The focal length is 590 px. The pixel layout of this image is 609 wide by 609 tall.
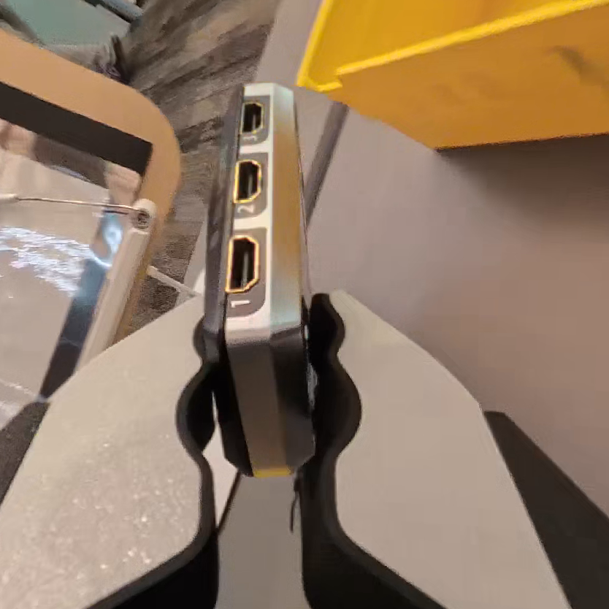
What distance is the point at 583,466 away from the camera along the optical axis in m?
0.255

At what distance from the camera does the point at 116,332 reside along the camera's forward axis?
0.351 meters

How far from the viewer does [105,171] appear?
1.175 feet

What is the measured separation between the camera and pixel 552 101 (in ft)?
0.921

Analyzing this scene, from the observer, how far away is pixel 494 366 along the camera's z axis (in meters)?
0.303

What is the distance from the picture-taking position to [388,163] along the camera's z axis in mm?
417
